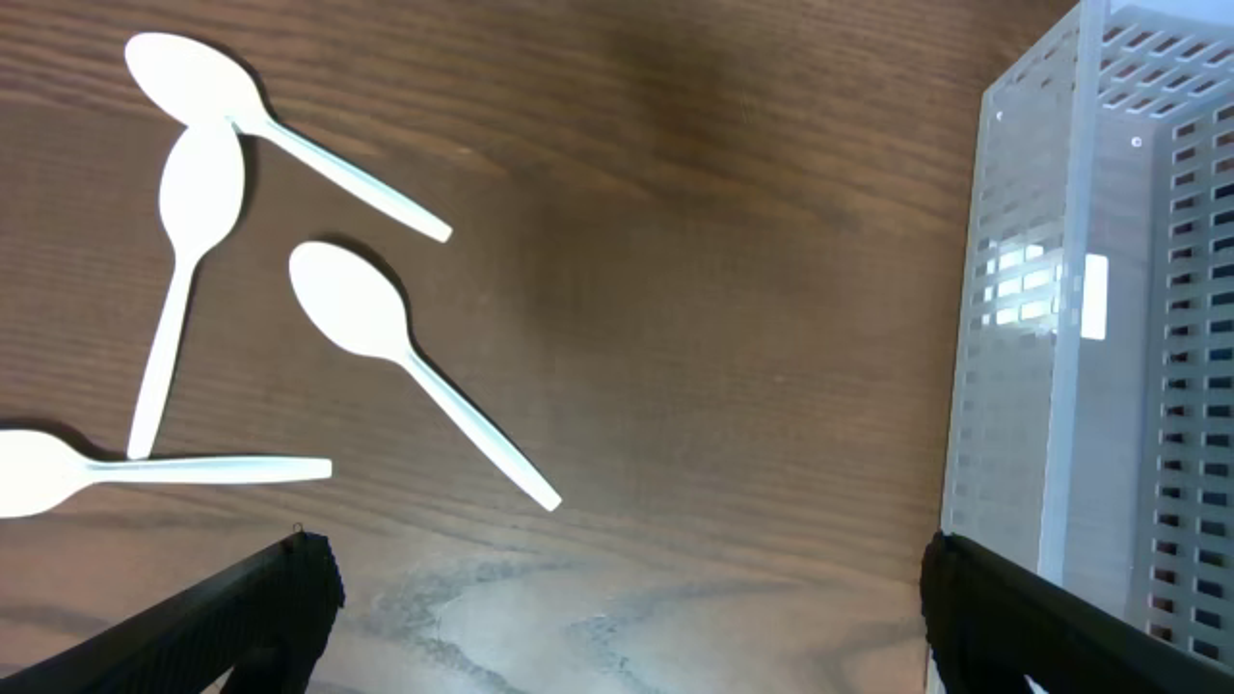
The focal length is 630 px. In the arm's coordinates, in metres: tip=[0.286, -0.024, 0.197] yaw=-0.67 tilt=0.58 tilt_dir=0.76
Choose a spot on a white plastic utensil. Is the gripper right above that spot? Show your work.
White plastic utensil: pixel (49, 471)
Where the gripper would land: (579, 469)
Offset right in the image ≈ -0.238 m
Offset up in the image ≈ -0.002 m
Image right, in the arm's axes = (cos(yaw), sin(yaw)) = (cos(-0.67), sin(-0.67)) = (0.784, -0.621)
Image up, in the arm's axes = (-sin(yaw), cos(yaw)) = (0.621, 0.784)
Move = offset right × image right + offset up × image up = -0.238 × (0.784, -0.621) + (-0.002) × (0.621, 0.784) = (-0.188, 0.146) m
New position = tip + move = (0.286, -0.024) + (-0.188, 0.146) = (0.098, 0.122) m
Length of the move = √((-0.188)² + 0.146²) = 0.238 m
Lined up (within 0.02 m)? 0.238 ≥ 0.02, so no
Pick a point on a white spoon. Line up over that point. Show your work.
White spoon: pixel (349, 297)
Where the gripper would land: (579, 469)
Offset right in the image ≈ -0.110 m
Offset up in the image ≈ 0.080 m
Image right, in the arm's axes = (cos(yaw), sin(yaw)) = (cos(-0.67), sin(-0.67)) = (0.784, -0.621)
Image up, in the arm's axes = (-sin(yaw), cos(yaw)) = (0.621, 0.784)
Move = offset right × image right + offset up × image up = -0.110 × (0.784, -0.621) + 0.080 × (0.621, 0.784) = (-0.037, 0.131) m
New position = tip + move = (0.286, -0.024) + (-0.037, 0.131) = (0.249, 0.107) m
Length of the move = √((-0.037)² + 0.131²) = 0.136 m
Lined up before moving (within 0.02 m)? 0.136 ≥ 0.02, so no
